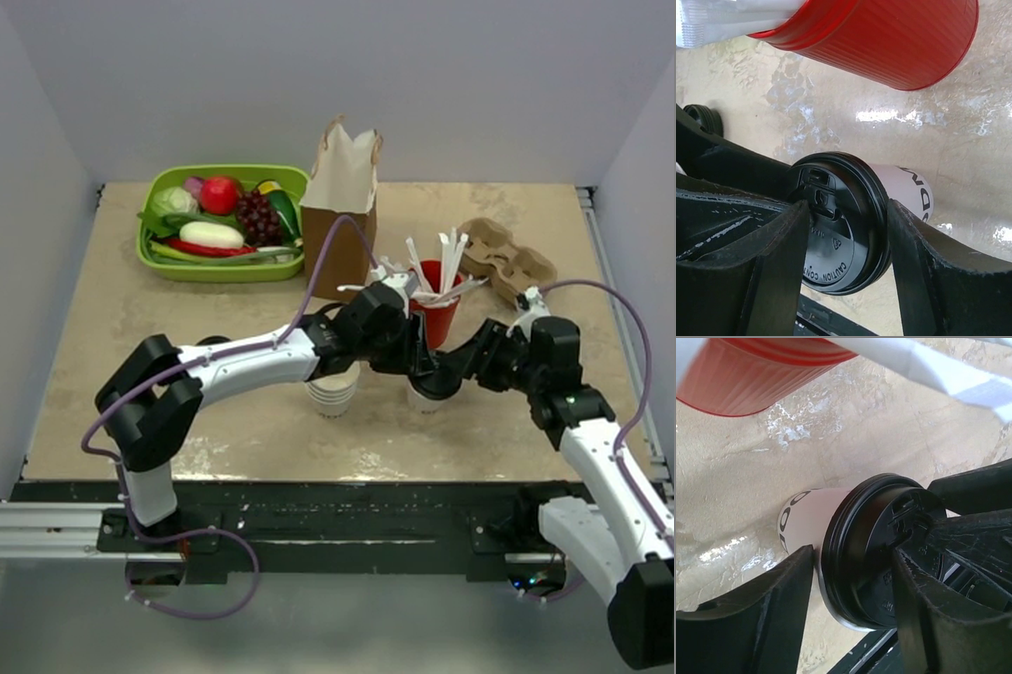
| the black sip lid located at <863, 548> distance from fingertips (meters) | 0.021 |
